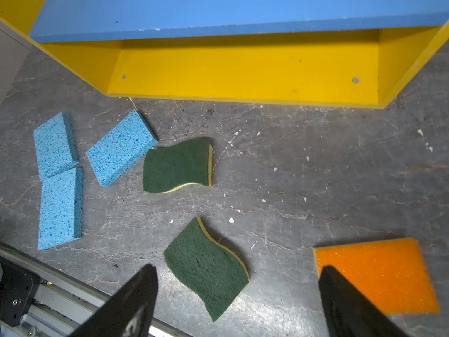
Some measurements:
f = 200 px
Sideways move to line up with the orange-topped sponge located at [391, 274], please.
right by 17.0 cm

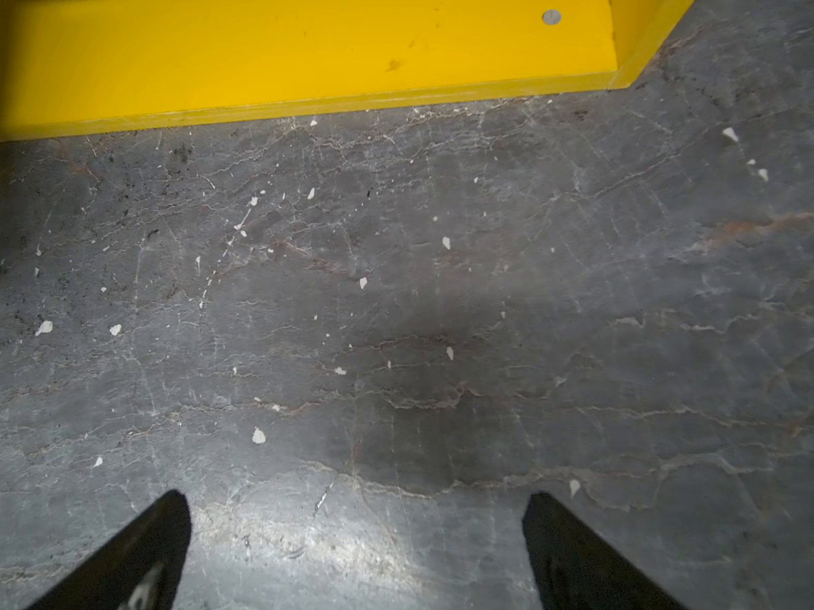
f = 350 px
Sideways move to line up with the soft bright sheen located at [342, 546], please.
left by 1.1 cm

